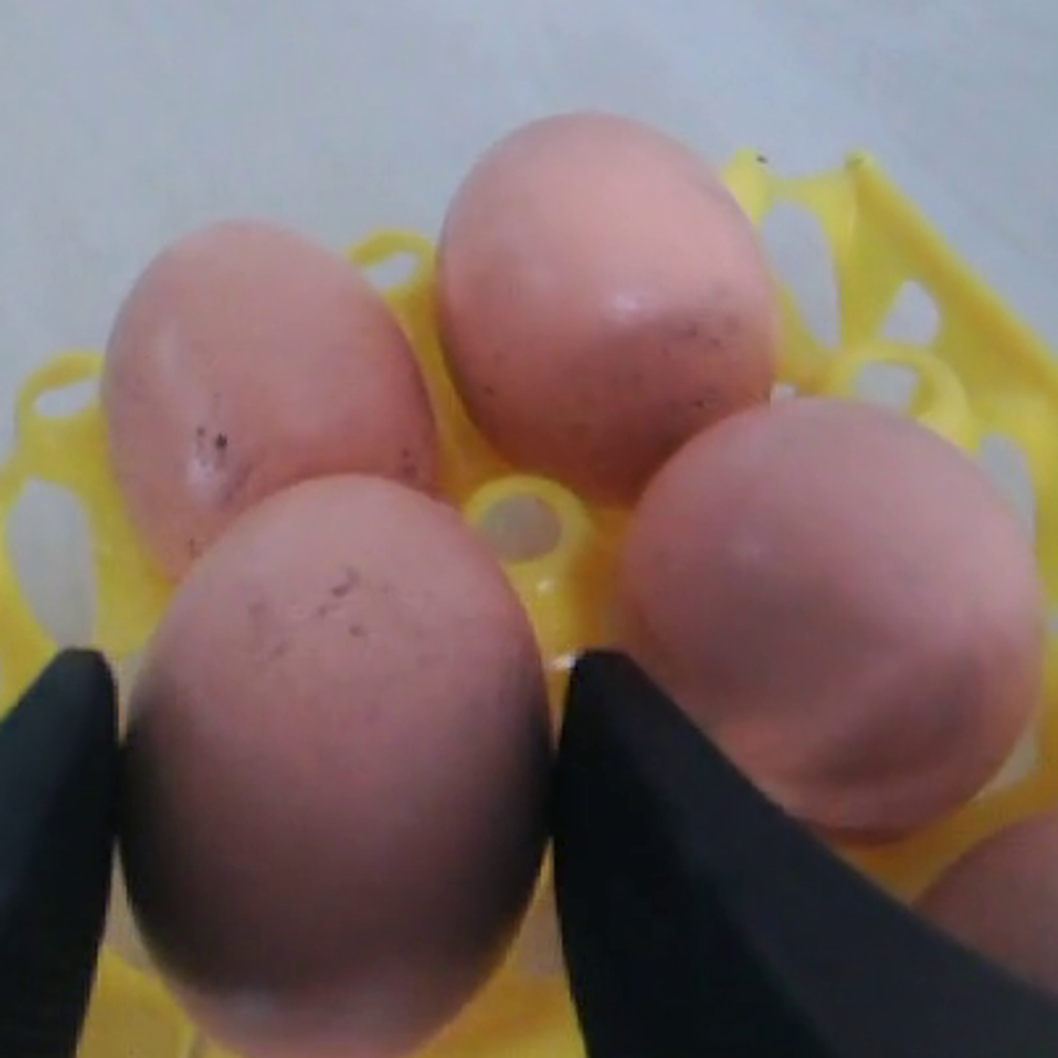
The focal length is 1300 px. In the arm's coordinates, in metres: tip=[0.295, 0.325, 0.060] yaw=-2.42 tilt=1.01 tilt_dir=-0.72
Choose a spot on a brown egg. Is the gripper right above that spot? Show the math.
Brown egg: at (333, 771)
Spot straight below the gripper: (346, 745)
Gap right in the image ≈ 0.003 m
Gap up in the image ≈ -0.010 m
Image right, in the arm's axes = (cos(yaw), sin(yaw)) = (cos(-2.42), sin(-2.42)) = (-0.751, -0.661)
Image up, in the arm's axes = (-sin(yaw), cos(yaw)) = (0.661, -0.751)
Move = gap right × image right + gap up × image up = 0.003 × (-0.751, -0.661) + (-0.010) × (0.661, -0.751) = (-0.009, 0.006) m
Goal = tip + move = (0.295, 0.325) + (-0.009, 0.006) = (0.286, 0.331) m
Length of the move = √((-0.009)² + 0.006²) = 0.011 m
Lined up (within 0.02 m)? 0.011 < 0.02, so yes
